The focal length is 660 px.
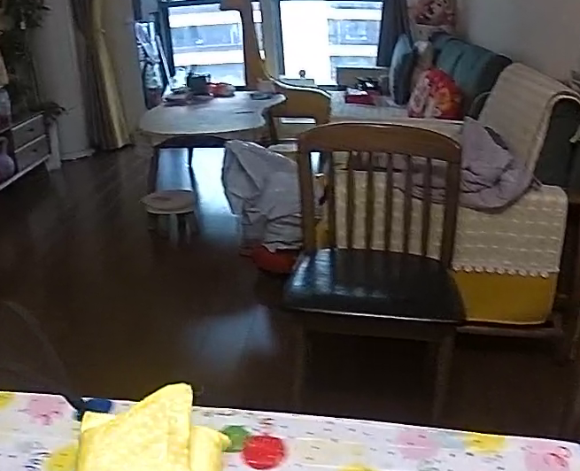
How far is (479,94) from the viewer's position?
268.8 cm

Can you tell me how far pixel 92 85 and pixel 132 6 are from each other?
0.694 meters

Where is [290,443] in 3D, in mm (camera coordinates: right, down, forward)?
(3, 180, 560)

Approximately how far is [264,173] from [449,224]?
0.951 meters

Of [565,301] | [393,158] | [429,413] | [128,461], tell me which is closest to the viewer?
[128,461]

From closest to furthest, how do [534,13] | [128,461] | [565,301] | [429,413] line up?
[128,461], [429,413], [565,301], [534,13]

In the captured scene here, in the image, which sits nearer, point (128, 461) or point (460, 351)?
point (128, 461)

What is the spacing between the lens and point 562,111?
5.953ft

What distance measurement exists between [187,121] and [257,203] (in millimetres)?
1023

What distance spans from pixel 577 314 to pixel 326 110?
8.982ft

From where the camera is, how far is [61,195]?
3.797 m

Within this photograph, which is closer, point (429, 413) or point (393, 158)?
point (429, 413)

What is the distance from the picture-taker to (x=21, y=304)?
243.8cm

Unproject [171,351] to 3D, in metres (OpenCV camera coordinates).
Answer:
(-0.387, 0.377, 2.117)

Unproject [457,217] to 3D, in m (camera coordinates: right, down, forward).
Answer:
(0.446, -0.062, 1.732)

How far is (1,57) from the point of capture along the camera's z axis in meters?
3.924

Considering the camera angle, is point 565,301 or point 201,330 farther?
point 201,330

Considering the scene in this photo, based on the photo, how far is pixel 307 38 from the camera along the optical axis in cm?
475.2

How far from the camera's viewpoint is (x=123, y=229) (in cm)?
320.9

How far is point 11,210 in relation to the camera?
3.606m

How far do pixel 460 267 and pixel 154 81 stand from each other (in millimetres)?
3673

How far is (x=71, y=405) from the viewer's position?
61.2 centimetres

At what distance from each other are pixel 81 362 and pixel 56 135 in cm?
277.3
